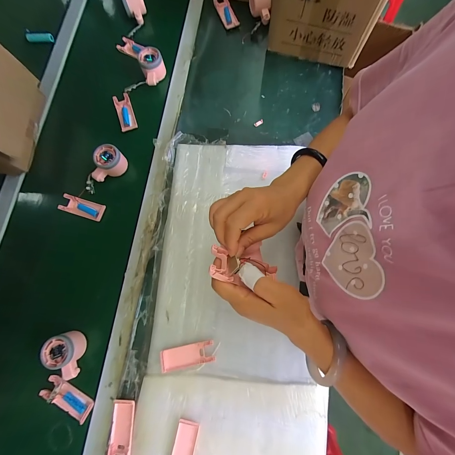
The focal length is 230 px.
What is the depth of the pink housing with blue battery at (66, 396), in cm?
45.4
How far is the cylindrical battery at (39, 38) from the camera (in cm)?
64.6
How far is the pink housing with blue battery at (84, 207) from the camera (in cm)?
53.9
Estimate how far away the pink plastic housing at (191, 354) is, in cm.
46.2
